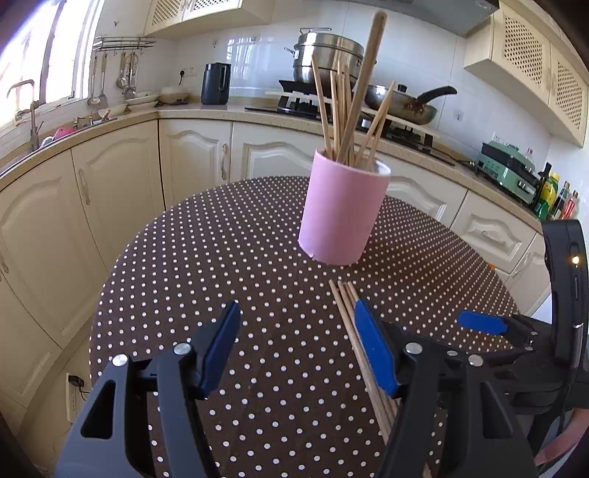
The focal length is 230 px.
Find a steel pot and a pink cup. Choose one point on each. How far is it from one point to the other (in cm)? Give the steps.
Steel pot: at (405, 107), depth ≈ 61.1 cm
Pink cup: at (344, 196), depth ≈ 20.1 cm
Offset across the image ≈ 55.1 cm
Depth offset = 61.1 - 20.1 = 41.0 cm
Distance = √(offset across the image² + depth offset²) = √(55.1² + 41.0²) = 68.7 cm
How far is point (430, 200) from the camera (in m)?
0.62
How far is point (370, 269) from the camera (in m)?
0.26
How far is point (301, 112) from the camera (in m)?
0.78
